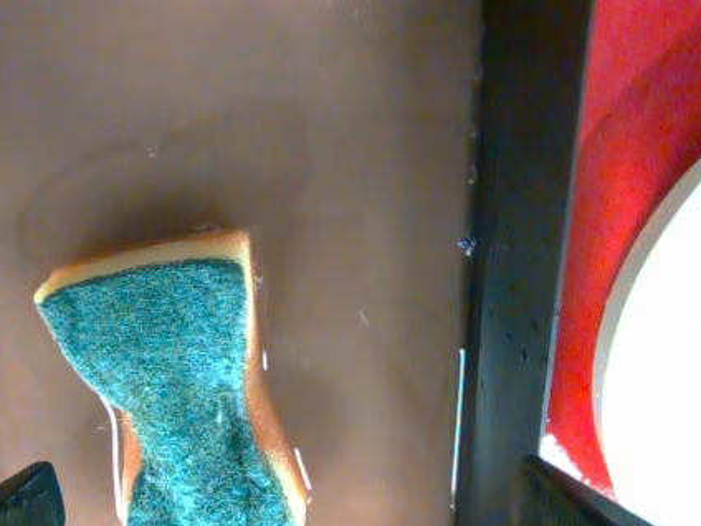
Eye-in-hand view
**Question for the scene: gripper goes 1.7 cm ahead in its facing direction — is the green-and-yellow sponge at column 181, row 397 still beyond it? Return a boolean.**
True

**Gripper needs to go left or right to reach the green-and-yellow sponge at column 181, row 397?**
Left.

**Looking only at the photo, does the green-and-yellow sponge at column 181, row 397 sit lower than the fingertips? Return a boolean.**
False.

